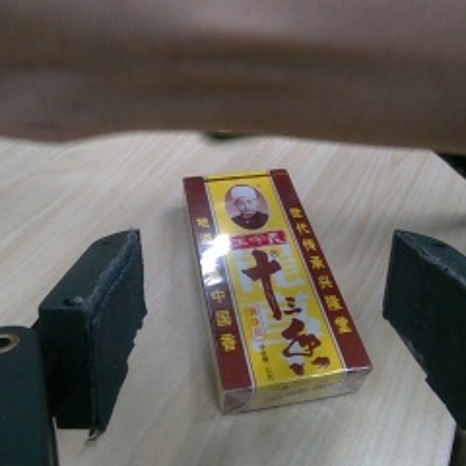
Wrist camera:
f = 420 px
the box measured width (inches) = 2.2
